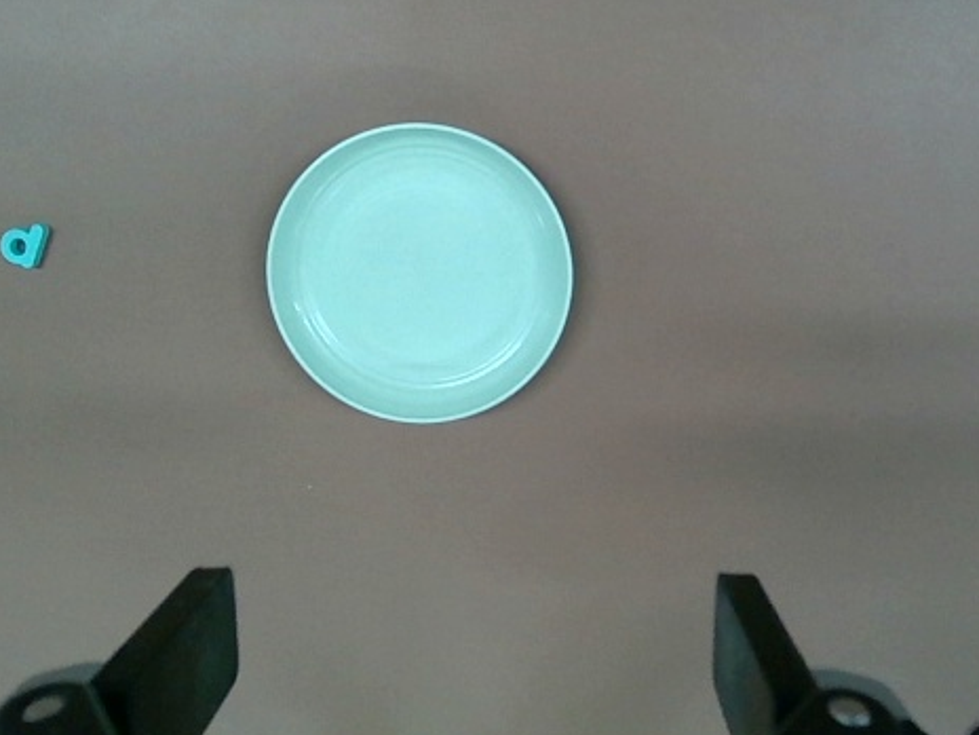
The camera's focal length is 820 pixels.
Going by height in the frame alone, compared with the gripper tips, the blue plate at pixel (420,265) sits higher.
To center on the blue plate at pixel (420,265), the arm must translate left.
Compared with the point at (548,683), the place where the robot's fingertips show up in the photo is higher.
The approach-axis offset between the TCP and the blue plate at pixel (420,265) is 40 cm.
